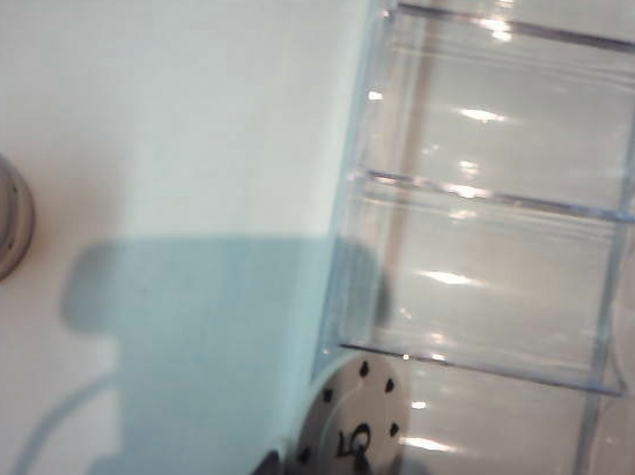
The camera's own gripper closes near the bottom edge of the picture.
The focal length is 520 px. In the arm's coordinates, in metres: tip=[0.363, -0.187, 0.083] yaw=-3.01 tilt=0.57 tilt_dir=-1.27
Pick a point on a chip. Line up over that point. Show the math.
Chip: pixel (345, 453)
Going straight down, the gripper lands at: (322, 458)
Error right in the image ≈ 0.003 m
Error up in the image ≈ -0.001 m
Image right, in the arm's axes = (cos(yaw), sin(yaw)) = (cos(-3.01), sin(-3.01)) = (-0.991, -0.131)
Image up, in the arm's axes = (-sin(yaw), cos(yaw)) = (0.131, -0.991)
Move = error right × image right + error up × image up = 0.003 × (-0.991, -0.131) + (-0.001) × (0.131, -0.991) = (-0.003, 0.001) m
Goal = tip + move = (0.363, -0.187) + (-0.003, 0.001) = (0.360, -0.186) m
Length of the move = √((-0.003)² + 0.001²) = 0.003 m
Lined up already (within 0.02 m)? 0.003 < 0.02, so yes
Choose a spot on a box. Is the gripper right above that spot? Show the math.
Box: pixel (506, 273)
Going straight down, the gripper lands at: (322, 458)
Error right in the image ≈ 0.040 m
Error up in the image ≈ 0.039 m
Image right, in the arm's axes = (cos(yaw), sin(yaw)) = (cos(-3.01), sin(-3.01)) = (-0.991, -0.131)
Image up, in the arm's axes = (-sin(yaw), cos(yaw)) = (0.131, -0.991)
Move = error right × image right + error up × image up = 0.040 × (-0.991, -0.131) + 0.039 × (0.131, -0.991) = (-0.035, -0.044) m
Goal = tip + move = (0.363, -0.187) + (-0.035, -0.044) = (0.328, -0.231) m
Length of the move = √((-0.035)² + (-0.044)²) = 0.056 m
Lined up (within 0.02 m)? 0.056 ≥ 0.02, so no
